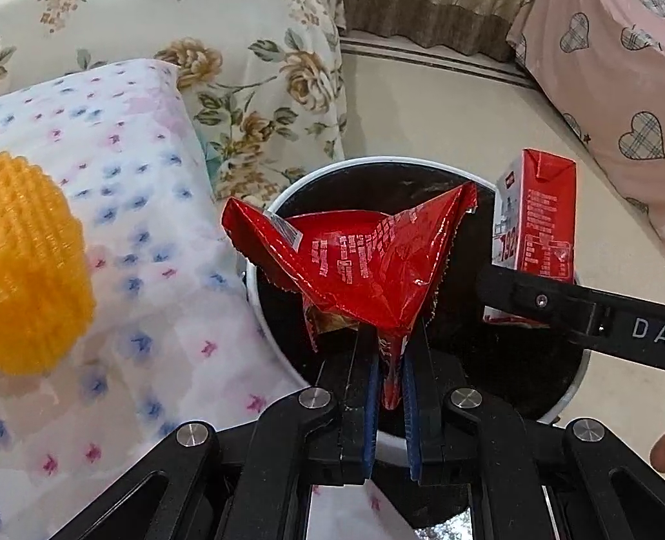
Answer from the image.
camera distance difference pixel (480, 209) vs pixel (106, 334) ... 12.1 centimetres.
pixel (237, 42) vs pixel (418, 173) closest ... Pixel (418, 173).
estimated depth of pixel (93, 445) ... 11.7 centimetres.
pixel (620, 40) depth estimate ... 100.2 centimetres.
